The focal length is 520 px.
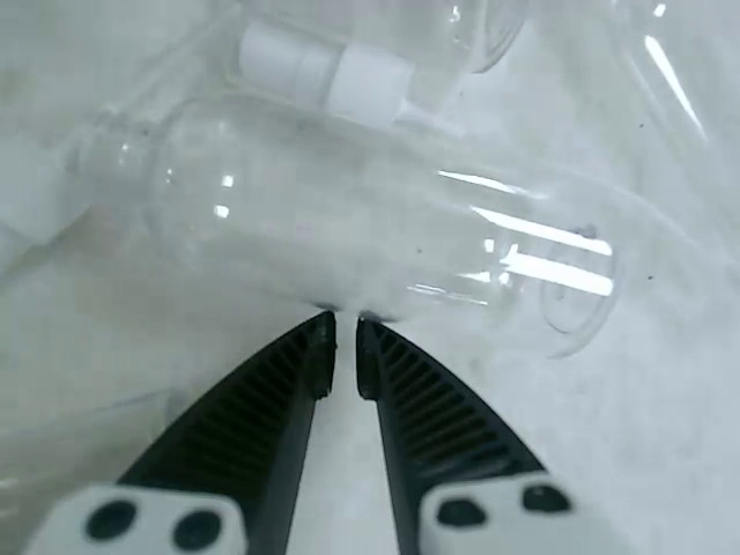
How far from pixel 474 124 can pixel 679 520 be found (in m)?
0.152

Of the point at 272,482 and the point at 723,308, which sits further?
the point at 723,308

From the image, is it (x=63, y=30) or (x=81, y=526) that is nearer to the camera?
(x=81, y=526)

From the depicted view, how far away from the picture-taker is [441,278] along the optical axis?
0.153 meters

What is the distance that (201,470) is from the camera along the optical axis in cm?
8.4

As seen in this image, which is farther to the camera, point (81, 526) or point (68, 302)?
point (68, 302)

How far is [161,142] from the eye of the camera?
0.136 m

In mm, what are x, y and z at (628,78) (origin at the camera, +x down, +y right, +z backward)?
(-66, 82, -173)

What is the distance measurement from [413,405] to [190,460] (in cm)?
4.1

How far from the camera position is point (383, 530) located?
0.533ft

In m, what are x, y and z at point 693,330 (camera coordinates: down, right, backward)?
(0.018, 0.109, -0.183)

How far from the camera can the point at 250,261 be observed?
14.3 centimetres

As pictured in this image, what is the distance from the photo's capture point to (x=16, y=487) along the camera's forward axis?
0.143 m

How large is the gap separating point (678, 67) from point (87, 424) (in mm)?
212

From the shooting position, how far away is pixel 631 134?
0.578ft

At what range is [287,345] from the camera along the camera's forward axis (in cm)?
12.1

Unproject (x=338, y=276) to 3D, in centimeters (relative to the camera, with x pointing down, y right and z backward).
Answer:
(0.0, -1.2, -14.9)

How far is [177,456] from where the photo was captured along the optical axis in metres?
0.086

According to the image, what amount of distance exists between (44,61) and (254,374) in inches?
4.33

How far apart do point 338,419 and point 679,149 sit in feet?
0.472

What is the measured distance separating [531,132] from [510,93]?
15 mm
